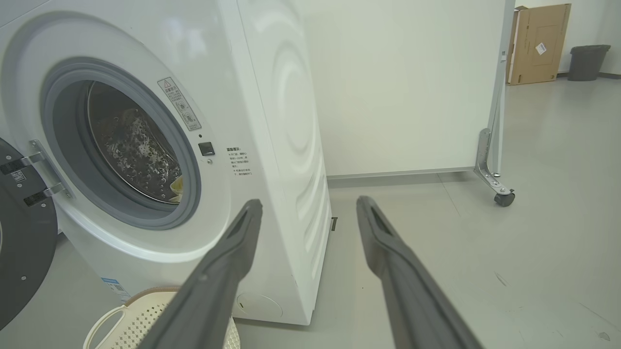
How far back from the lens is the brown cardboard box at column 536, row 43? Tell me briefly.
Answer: 178.1 centimetres.
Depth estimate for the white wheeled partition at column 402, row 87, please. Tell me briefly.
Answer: Estimated at 84.5 centimetres.
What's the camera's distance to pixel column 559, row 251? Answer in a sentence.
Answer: Its depth is about 63.2 centimetres.
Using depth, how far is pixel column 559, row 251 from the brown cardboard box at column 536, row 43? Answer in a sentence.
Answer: It's about 201.0 centimetres.
